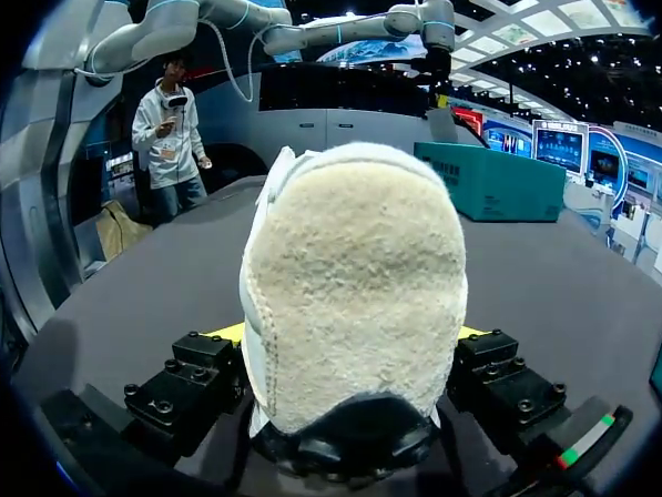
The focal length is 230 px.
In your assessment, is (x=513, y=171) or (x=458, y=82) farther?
(x=458, y=82)

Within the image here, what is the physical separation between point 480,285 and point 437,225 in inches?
8.08

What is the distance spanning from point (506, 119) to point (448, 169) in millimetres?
6251

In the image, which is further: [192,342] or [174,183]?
[174,183]

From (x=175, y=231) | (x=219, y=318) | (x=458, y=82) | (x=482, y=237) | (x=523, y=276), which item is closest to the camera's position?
(x=219, y=318)

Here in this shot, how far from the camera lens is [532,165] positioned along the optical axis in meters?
0.323

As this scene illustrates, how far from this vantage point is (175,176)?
1271mm

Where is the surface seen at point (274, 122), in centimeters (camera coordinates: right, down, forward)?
(-62.8, -134.2, 222.1)

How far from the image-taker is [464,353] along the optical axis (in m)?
0.074

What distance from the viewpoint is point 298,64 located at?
2.004 meters

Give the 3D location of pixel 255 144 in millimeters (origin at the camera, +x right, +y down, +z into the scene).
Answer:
(-838, -1118, 2298)

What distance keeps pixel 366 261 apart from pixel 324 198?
0.59 inches

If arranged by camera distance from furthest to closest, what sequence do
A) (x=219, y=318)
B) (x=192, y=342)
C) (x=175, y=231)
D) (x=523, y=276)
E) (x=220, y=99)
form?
1. (x=220, y=99)
2. (x=175, y=231)
3. (x=523, y=276)
4. (x=219, y=318)
5. (x=192, y=342)

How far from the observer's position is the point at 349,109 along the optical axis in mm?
2225

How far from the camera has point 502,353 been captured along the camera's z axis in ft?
0.210

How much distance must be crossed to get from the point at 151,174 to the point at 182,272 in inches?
57.59

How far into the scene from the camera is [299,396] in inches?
1.90

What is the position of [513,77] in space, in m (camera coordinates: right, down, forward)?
(4.724, -4.456, 3.435)

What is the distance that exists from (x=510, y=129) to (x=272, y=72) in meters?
5.750

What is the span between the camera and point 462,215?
41.4 cm

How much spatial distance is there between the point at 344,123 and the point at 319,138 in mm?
308

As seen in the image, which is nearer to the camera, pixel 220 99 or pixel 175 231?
pixel 175 231

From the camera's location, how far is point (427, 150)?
558 millimetres
